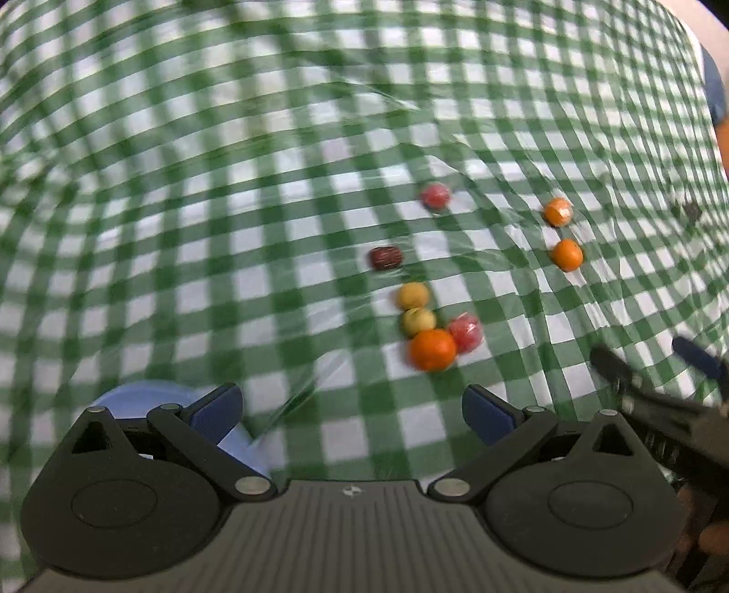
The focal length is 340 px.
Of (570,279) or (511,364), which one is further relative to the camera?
(570,279)

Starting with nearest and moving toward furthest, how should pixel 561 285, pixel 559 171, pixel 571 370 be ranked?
pixel 571 370, pixel 561 285, pixel 559 171

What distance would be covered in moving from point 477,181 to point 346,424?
0.327 meters

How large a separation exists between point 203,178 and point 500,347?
1.305ft

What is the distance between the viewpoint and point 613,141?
1.417ft

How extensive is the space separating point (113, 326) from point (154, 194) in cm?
19.5

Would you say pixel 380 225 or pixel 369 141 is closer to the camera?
pixel 380 225

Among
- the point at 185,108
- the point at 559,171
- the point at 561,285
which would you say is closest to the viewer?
the point at 561,285

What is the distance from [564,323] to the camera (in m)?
0.298

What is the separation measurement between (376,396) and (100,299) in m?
0.306

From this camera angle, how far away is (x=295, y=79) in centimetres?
37.2

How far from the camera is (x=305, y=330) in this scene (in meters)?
0.291

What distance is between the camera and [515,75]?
0.408 metres

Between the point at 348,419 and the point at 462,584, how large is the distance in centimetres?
22.2

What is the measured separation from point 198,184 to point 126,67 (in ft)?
0.692

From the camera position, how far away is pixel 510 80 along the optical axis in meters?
0.410

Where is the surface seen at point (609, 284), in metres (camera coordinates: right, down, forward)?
(0.306, -0.024, 0.322)

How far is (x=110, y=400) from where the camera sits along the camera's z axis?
218 millimetres

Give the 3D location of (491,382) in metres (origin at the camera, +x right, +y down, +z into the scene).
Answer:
(0.115, 0.066, 0.264)

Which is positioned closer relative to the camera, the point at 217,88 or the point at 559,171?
the point at 217,88

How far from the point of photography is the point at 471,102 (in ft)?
1.382

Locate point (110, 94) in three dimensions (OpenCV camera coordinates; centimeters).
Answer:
(-32.4, -27.7, 29.5)

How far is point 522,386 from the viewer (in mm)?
261
